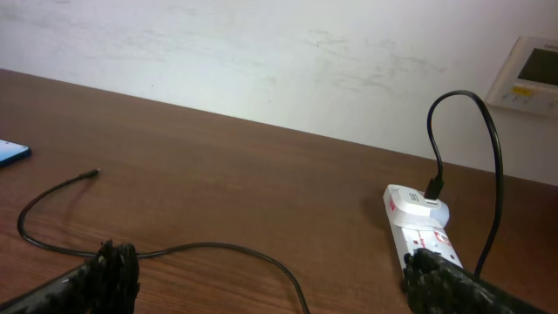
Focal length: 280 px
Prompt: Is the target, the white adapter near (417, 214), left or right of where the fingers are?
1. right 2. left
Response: 1

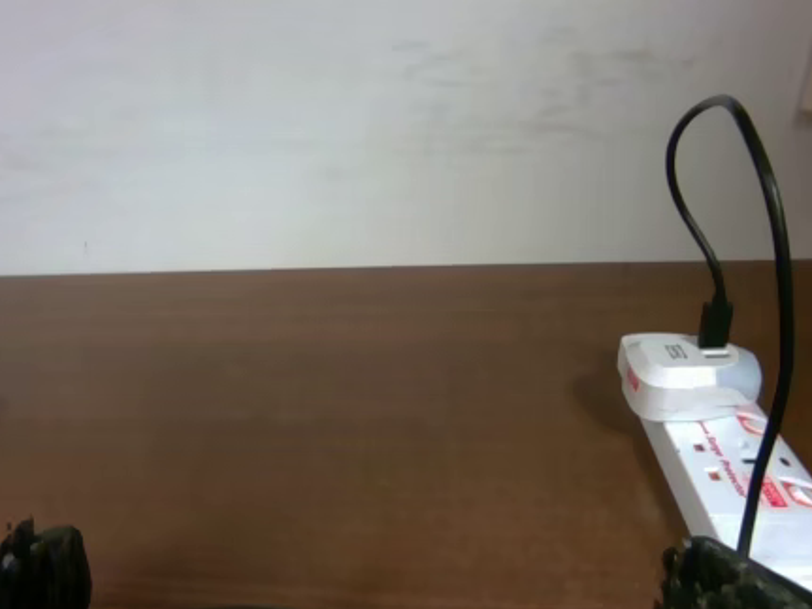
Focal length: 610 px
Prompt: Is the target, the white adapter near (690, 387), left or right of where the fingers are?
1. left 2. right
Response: 2

